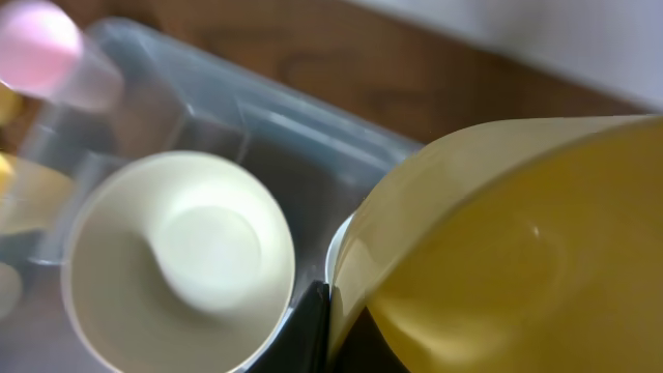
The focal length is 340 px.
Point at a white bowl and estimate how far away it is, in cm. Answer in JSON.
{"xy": [167, 205], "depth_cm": 30.6}
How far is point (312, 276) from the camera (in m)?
0.342
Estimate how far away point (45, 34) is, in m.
0.278
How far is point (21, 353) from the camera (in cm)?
33.3
